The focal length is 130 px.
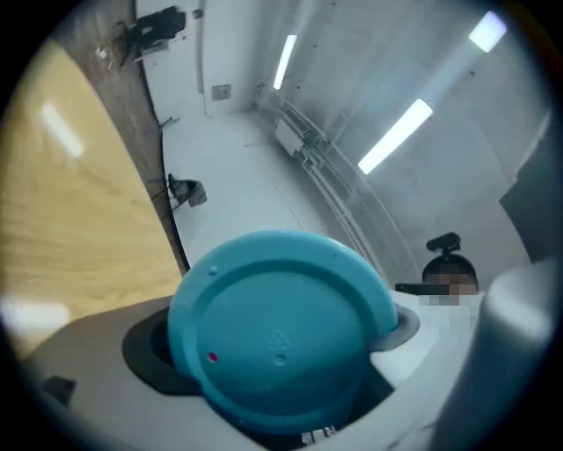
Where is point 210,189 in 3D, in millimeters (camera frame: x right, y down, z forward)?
(-1723, -834, 2964)

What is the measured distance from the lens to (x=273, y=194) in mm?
3375

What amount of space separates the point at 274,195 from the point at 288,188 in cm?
46.6

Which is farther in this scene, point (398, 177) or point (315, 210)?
point (315, 210)

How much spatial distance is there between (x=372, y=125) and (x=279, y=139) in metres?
2.801

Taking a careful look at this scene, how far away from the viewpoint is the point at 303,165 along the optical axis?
11.488 ft

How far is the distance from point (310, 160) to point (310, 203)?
1188mm

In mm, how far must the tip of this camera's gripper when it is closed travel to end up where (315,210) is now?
3556

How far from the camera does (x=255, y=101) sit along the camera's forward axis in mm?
4303

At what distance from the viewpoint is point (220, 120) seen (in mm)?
3976

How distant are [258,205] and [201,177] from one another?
5.530 ft

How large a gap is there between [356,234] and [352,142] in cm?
230.7

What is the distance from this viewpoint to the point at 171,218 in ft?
7.908

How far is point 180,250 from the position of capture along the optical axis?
2277 mm

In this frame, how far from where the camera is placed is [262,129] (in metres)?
4.305

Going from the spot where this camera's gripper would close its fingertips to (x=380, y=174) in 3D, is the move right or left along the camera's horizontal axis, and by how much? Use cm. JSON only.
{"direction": "right", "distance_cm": 225.9}

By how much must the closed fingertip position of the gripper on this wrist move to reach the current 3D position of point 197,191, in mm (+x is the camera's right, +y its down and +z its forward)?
(-1588, -665, 2116)

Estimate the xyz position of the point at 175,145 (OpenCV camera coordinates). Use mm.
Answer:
(-3286, -2431, 3115)

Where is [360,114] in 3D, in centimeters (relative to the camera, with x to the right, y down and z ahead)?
(173.4, -242.0, 216.3)

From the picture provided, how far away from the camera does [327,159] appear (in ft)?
11.164

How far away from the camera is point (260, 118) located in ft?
14.963

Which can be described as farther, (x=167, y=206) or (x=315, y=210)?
(x=315, y=210)

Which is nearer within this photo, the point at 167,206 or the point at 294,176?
the point at 167,206

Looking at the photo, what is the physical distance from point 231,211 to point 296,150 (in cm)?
252.9

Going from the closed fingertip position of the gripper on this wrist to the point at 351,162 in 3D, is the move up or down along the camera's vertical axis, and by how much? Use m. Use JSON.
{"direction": "up", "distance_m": 1.516}
